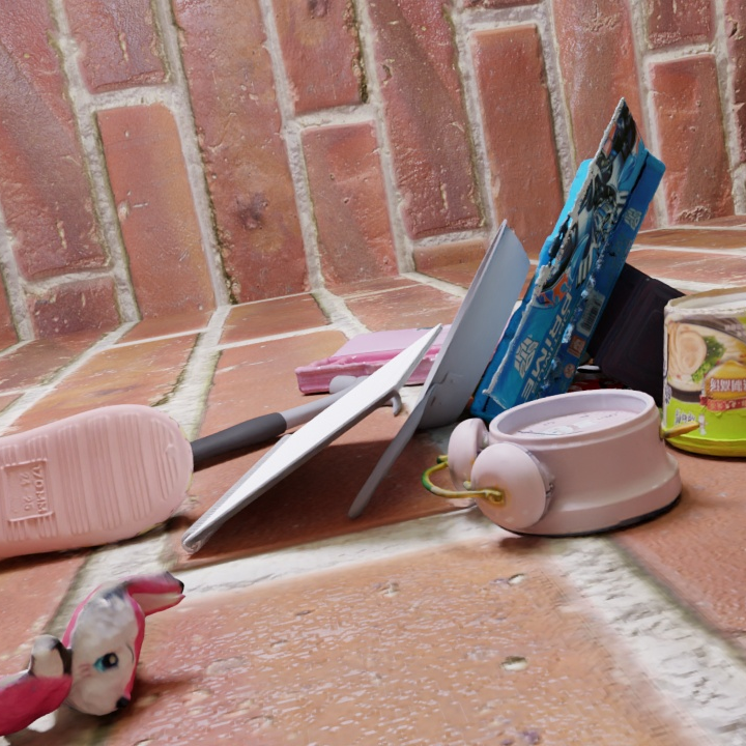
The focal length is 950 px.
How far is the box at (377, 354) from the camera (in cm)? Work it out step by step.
Edge pixels: (296, 368), (437, 354)
Real size ≈ 16.5 cm
Apparent size = sqrt((437 - 296)^2 + (368 - 354)^2) = 142 px
Distance from the camera = focal length * real size / apparent size = 950 * 16.5 / 142 = 110.4 cm
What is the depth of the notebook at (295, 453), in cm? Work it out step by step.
Edge pixels: (181, 537), (419, 363)
Real size ≈ 21.7 cm
Apparent size = sqrt((419 - 181)^2 + (537 - 363)^2) = 295 px
Distance from the camera = focal length * real size / apparent size = 950 * 21.7 / 295 = 69.9 cm
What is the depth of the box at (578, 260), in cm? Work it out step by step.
Edge pixels: (627, 106), (481, 420)
Real size ≈ 27.0 cm
Apparent size = sqrt((627 - 481)^2 + (420 - 106)^2) = 346 px
Distance from the camera = focal length * real size / apparent size = 950 * 27.0 / 346 = 74.1 cm
